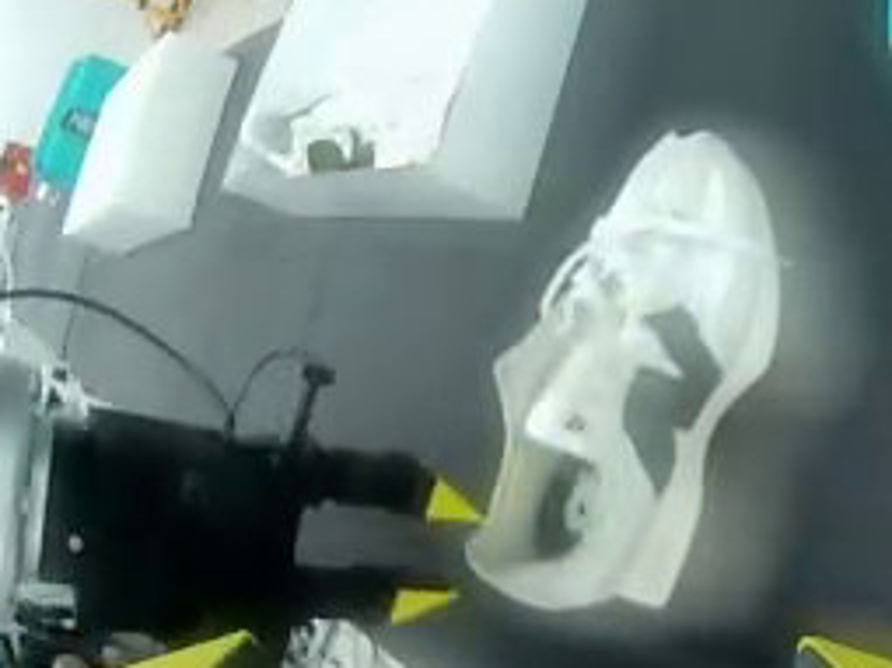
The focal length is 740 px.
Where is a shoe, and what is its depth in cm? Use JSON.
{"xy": [655, 323], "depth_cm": 38.5}
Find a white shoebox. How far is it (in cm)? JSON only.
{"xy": [425, 43], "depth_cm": 62.7}
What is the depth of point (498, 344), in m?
0.553
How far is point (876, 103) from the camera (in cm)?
38.7
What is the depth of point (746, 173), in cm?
39.7
